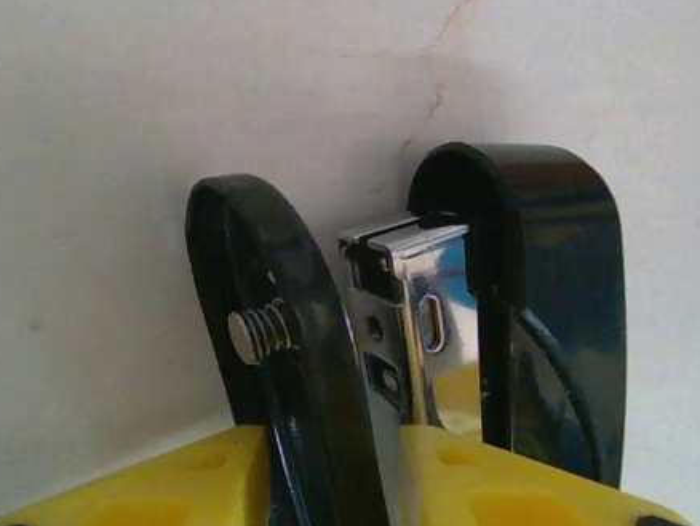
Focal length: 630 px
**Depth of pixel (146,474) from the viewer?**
7.6 centimeters.

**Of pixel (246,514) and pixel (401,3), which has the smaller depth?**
Pixel (246,514).

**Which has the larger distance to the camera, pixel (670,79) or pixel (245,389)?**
Pixel (670,79).

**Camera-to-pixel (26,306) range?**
8.8 centimeters.

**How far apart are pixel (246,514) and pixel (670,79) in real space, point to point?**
12.0 centimeters.

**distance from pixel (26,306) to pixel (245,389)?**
3.4 centimeters.

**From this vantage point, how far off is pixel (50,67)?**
8.3 centimeters.

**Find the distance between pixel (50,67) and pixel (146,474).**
5.6 centimeters.

